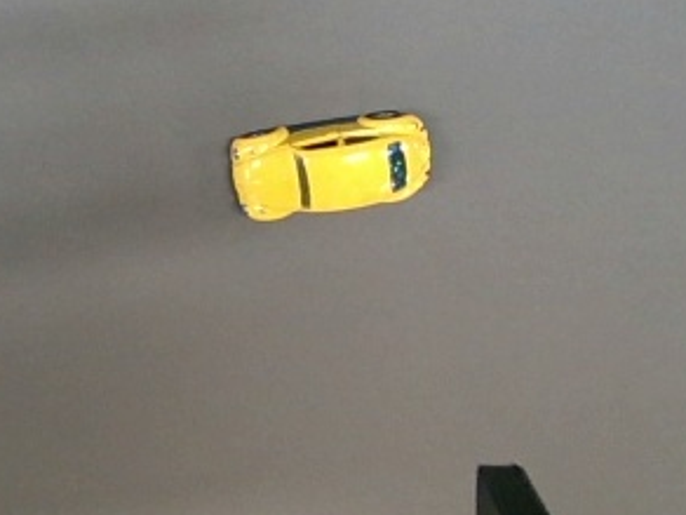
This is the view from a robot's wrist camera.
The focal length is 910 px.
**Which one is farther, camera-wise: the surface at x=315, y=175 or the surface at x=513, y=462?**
The surface at x=513, y=462 lies farther out.

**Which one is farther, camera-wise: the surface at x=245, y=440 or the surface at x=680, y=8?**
The surface at x=245, y=440 lies farther out.

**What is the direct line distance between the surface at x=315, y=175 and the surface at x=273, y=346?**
Somewhere around 12.2 cm.

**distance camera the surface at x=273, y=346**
Maybe 54.7 cm.

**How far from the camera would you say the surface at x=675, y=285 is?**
54.4 cm from the camera.

